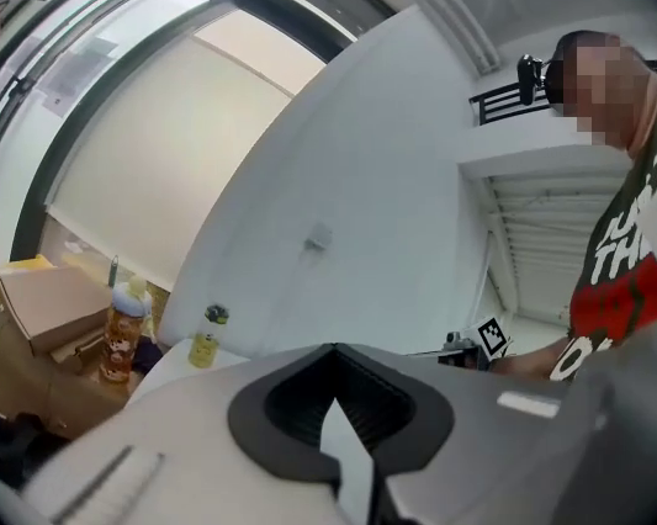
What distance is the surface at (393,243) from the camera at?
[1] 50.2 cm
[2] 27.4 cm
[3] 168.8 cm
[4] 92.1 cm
[4]
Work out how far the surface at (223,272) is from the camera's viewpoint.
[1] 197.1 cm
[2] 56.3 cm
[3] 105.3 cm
[2]
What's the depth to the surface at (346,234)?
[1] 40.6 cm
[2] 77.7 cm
[2]
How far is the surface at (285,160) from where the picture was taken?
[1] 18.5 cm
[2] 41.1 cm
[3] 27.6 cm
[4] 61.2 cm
[4]
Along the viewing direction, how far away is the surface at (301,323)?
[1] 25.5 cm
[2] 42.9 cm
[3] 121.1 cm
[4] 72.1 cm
[4]
